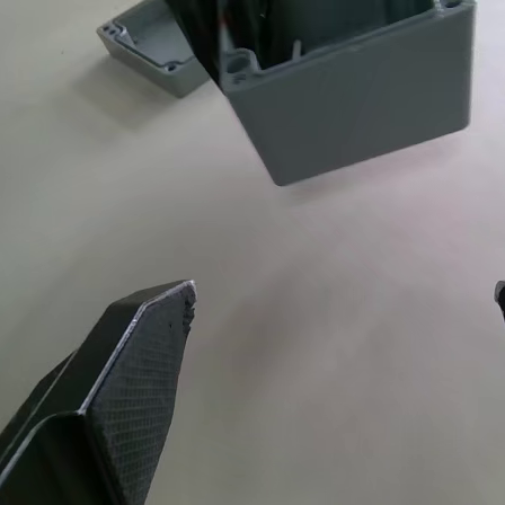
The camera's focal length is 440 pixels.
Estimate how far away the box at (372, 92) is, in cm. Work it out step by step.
Actual span ~ 5.9 cm
Endpoints: (224, 92), (470, 92)
Span in pixels = 470 - 224 = 246 px
Depth = focal length * actual span / span in pixels = 440 * 5.9 / 246 = 10.6 cm
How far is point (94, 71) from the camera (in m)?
0.261
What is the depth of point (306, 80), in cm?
9.9
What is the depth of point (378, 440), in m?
0.124
